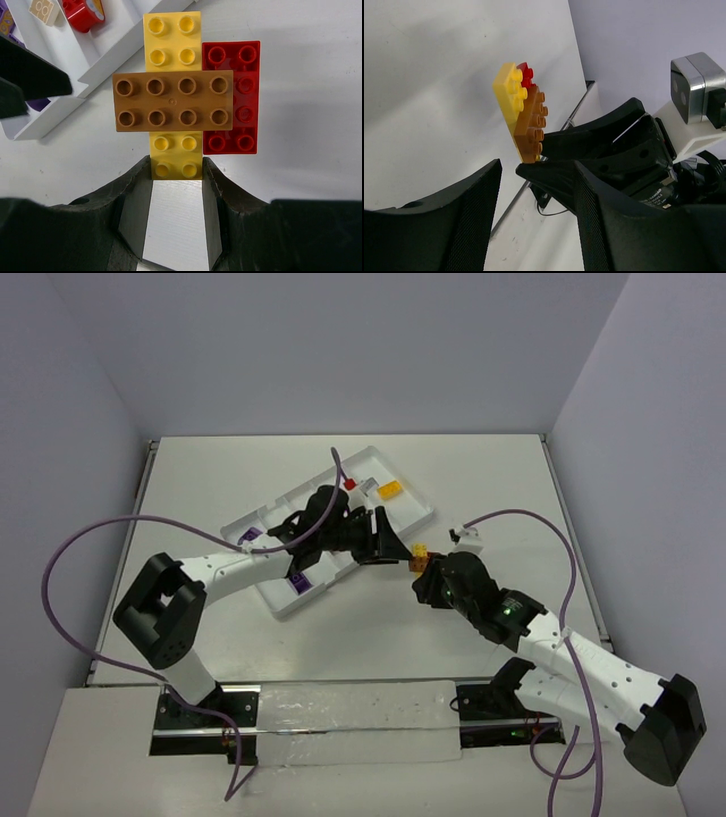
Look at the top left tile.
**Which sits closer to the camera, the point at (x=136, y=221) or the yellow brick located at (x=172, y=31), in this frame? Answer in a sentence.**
Out of the point at (x=136, y=221) and the yellow brick located at (x=172, y=31), closest to the camera is the point at (x=136, y=221).

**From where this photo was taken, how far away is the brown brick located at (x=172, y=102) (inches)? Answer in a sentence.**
The brown brick located at (x=172, y=102) sits 4.4 in from the camera.

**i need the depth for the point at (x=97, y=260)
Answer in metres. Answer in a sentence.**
The distance between the lens and the point at (x=97, y=260) is 0.063 m.

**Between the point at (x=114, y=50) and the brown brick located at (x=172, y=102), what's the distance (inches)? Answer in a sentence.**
The brown brick located at (x=172, y=102) lies at a distance from the point at (x=114, y=50) of about 7.5 in.

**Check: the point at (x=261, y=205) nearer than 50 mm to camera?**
No.

